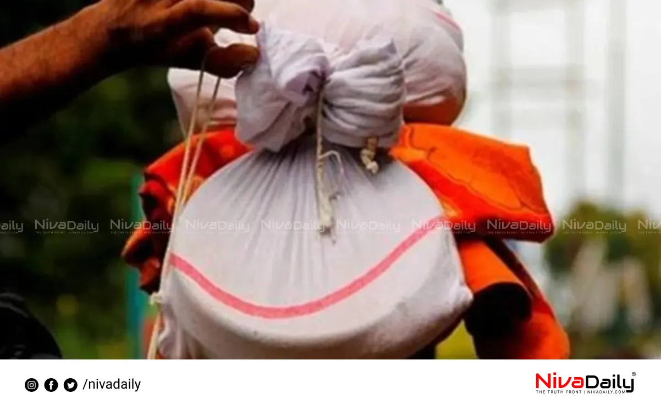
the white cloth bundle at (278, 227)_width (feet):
0.8
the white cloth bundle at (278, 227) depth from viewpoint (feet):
5.8
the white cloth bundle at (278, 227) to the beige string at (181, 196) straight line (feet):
0.3
